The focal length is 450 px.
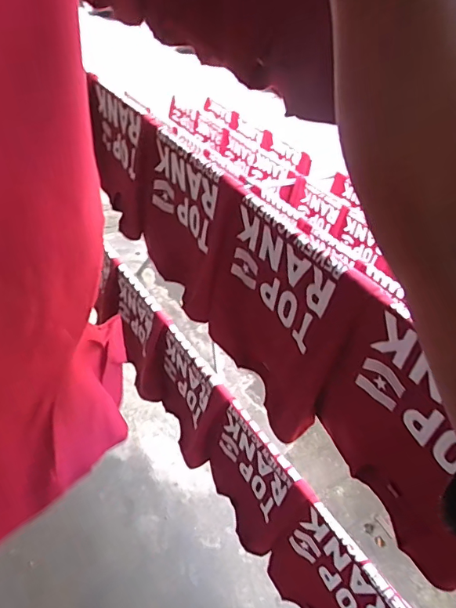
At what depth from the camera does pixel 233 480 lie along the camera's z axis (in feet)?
3.906

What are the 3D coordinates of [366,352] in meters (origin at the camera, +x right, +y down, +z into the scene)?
(0.197, 0.069, 0.640)

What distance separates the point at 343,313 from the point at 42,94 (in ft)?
1.634

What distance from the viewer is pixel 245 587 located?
1.444 m

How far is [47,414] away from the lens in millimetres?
436

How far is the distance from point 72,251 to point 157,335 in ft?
3.359

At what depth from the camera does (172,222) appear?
1008 millimetres

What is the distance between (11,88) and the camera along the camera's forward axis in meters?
0.229

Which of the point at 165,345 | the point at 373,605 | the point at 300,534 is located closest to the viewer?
the point at 373,605

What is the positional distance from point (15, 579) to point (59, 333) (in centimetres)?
138.3

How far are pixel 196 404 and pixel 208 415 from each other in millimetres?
68

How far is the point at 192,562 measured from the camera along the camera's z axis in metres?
1.480

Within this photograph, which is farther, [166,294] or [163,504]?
[166,294]

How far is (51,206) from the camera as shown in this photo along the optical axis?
0.282m

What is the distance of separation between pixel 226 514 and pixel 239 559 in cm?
16.1

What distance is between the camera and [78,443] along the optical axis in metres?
0.498

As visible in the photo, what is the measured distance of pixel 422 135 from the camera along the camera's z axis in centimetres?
21.6

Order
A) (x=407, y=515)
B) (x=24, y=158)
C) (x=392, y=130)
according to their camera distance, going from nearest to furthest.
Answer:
(x=392, y=130) → (x=24, y=158) → (x=407, y=515)

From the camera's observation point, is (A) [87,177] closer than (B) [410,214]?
No

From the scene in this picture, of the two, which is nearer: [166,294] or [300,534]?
[300,534]

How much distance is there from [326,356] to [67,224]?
1.627 ft

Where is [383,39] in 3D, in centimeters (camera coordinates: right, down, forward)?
(7.5, -12.8, 21.7)

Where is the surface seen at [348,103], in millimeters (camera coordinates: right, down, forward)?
(65, -109, 244)
